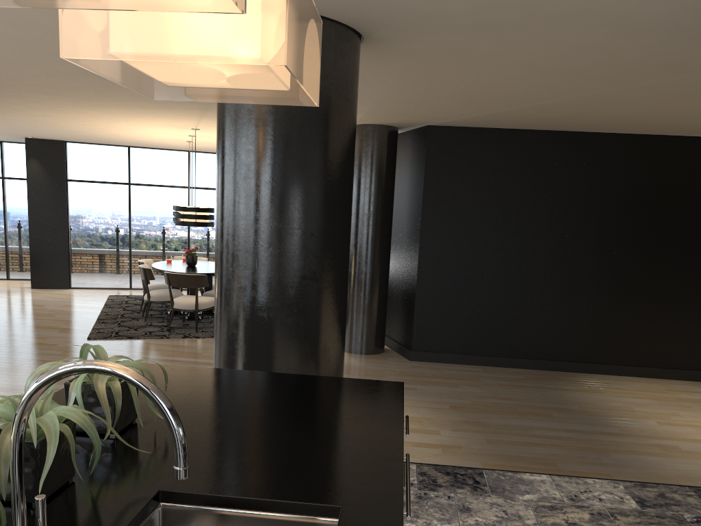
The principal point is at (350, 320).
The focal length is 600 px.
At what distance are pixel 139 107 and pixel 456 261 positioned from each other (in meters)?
3.94

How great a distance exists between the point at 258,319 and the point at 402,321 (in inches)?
170

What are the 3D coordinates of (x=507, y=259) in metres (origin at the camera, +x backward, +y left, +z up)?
(-6.99, -1.82, 0.71)

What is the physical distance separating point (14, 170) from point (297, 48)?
41.3 feet

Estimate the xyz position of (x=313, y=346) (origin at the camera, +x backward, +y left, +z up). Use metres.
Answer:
(-3.56, 0.22, -0.15)

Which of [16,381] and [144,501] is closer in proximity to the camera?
[144,501]

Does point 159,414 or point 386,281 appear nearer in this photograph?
point 159,414

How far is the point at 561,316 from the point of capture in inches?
277

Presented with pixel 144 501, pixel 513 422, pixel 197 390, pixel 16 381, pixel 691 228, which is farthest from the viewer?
pixel 691 228

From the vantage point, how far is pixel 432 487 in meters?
3.40

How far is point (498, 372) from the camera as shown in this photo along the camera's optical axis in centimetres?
693

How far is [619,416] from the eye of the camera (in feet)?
18.3

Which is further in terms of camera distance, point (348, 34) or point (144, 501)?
point (348, 34)

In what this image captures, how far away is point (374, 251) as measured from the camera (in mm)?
7247

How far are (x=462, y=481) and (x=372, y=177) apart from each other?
14.6ft

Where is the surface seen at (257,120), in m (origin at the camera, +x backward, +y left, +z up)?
(-3.19, 0.49, 1.06)

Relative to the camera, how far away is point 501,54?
12.4ft

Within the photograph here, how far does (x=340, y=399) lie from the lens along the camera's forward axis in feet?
6.98

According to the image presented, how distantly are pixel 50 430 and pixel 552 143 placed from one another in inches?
258

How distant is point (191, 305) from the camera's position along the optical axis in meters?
8.15

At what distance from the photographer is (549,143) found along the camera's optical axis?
673 centimetres

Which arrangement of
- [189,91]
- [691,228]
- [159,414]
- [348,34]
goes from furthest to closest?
[691,228]
[348,34]
[189,91]
[159,414]

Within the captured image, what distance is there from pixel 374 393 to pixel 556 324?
17.6ft
